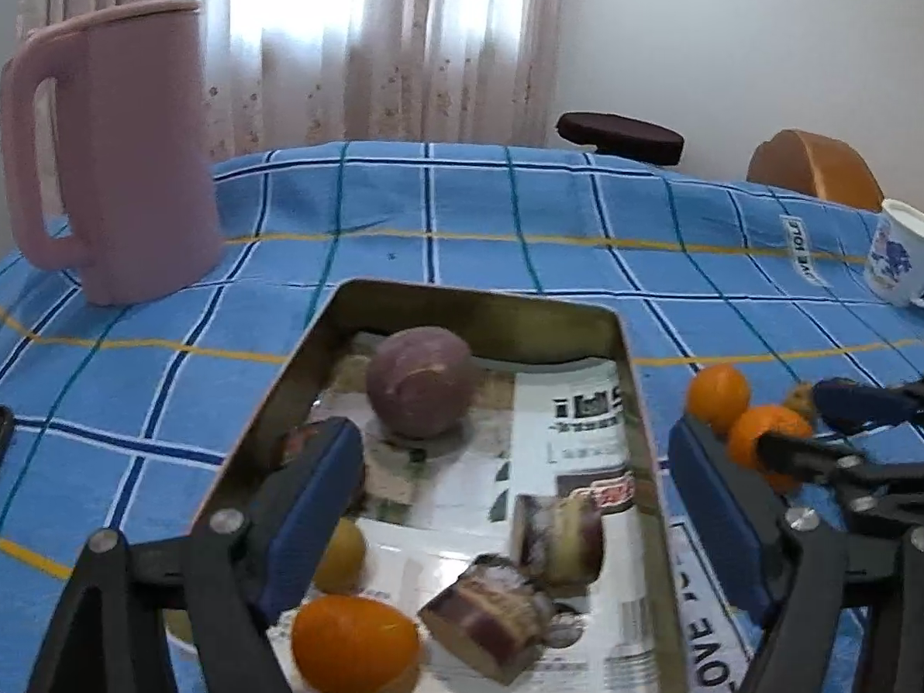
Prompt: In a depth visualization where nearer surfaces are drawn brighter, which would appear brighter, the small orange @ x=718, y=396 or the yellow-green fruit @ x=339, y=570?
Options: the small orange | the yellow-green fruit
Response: the yellow-green fruit

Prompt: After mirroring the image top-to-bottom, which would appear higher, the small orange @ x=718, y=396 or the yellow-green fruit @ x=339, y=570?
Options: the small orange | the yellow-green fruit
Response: the yellow-green fruit

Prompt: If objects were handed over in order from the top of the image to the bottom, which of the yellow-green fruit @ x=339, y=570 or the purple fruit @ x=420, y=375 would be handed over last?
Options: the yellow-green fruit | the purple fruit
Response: the yellow-green fruit

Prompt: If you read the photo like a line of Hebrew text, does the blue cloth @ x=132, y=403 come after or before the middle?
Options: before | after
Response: after

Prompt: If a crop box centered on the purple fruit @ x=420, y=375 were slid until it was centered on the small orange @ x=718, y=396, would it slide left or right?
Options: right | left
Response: right

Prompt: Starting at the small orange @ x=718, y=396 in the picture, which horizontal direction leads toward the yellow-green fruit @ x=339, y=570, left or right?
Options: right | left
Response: left

